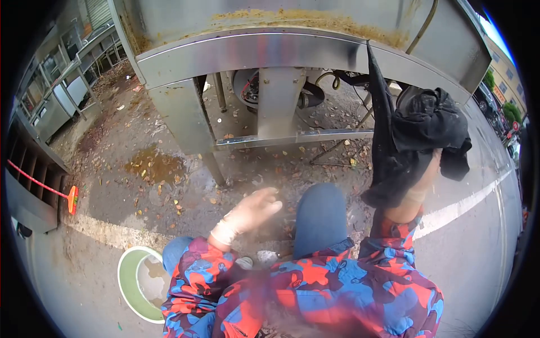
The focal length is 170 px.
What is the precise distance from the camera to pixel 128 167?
96.0 cm

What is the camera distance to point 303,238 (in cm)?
49.3

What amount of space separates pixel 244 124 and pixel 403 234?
113.6 centimetres

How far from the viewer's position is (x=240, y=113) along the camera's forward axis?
1202mm

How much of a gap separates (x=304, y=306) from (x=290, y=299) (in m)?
0.03

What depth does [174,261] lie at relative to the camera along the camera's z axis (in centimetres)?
30.9

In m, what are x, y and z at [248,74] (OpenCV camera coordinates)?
(-0.058, -0.253, 0.415)

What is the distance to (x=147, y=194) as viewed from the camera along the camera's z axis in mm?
886

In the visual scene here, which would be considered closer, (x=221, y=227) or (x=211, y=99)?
(x=221, y=227)

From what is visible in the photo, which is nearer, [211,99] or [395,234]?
[395,234]

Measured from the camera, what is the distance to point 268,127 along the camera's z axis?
526 millimetres

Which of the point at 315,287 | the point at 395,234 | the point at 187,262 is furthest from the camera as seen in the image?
the point at 187,262

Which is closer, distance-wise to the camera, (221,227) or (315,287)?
(315,287)

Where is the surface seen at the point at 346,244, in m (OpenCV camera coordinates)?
(0.223, 0.224, 0.431)

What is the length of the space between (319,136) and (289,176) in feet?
1.48

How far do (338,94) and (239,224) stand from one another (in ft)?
4.75

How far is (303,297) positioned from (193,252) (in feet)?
0.75

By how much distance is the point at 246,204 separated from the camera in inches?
13.93

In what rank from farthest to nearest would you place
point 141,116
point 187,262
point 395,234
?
point 141,116
point 187,262
point 395,234

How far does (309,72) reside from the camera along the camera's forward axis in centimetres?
127.9

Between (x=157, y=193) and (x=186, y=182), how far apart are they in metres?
0.21

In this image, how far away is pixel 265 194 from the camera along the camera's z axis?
15.13 inches

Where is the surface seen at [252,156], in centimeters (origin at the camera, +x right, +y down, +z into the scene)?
(-10.2, -6.9, 104.5)
